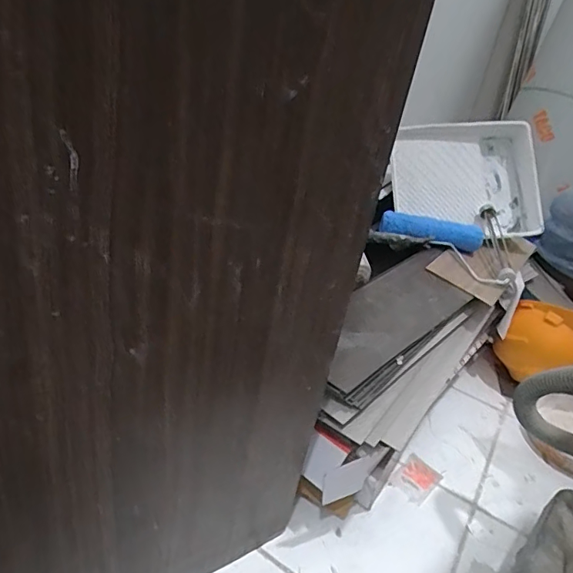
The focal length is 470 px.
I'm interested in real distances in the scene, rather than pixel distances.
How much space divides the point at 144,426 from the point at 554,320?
3.243 feet

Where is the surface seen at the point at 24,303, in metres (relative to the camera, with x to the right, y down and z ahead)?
(-0.176, 0.012, 0.318)

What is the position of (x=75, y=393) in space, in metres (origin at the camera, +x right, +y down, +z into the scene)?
(-0.168, 0.085, 0.375)

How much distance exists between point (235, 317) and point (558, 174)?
185.0 centimetres

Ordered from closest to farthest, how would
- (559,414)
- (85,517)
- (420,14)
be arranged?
(420,14)
(85,517)
(559,414)

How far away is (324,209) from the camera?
1.427 feet

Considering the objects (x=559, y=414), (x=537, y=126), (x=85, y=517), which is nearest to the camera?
(x=85, y=517)

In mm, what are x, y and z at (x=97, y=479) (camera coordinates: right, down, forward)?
(-175, 178, 438)

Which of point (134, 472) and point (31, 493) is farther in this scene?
point (134, 472)

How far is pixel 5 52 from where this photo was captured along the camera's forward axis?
272 mm

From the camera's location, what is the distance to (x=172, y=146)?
308mm

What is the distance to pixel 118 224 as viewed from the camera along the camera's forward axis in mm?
321

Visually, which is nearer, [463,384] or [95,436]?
[95,436]

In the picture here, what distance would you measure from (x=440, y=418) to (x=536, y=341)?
29.9 cm

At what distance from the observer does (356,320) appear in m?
0.834

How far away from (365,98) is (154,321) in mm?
253

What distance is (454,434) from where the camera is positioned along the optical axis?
39.84 inches

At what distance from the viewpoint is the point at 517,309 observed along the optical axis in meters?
1.160

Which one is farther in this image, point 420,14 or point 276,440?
point 276,440

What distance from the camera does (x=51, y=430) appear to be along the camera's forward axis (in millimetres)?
379

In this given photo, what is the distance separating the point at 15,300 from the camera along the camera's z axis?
12.33 inches

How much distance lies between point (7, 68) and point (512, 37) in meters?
2.449

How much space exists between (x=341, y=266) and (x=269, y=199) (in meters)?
0.135
